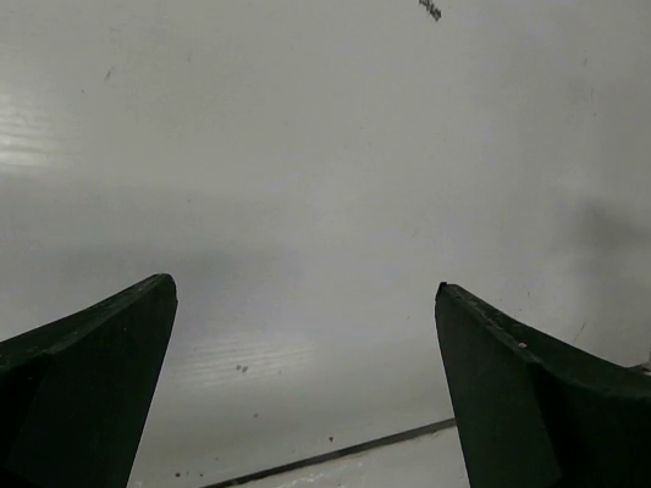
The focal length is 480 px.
Which one is deeper in the image, point (108,480) or point (616,226)?
A) point (616,226) B) point (108,480)
A) point (616,226)
Guess how far point (183,344) is from the lens.
A) 168 mm B) 605 mm C) 319 mm D) 1148 mm
C) 319 mm
What's the camera depth reading for point (625,264)?
A) 675 mm B) 1758 mm C) 1089 mm D) 2838 mm
A) 675 mm
From the camera, how far is point (128,273)?
A) 617 mm B) 1298 mm C) 2729 mm D) 293 mm
D) 293 mm
Under 740 mm from the camera, point (230,42)?
A) No B) Yes
B) Yes
how about point (155,166), is it farther than 700 mm from the camera
A) No B) Yes
A) No
I'm wondering how far point (625,264) is from point (183,344).
A) 207 mm B) 361 mm C) 630 mm
C) 630 mm
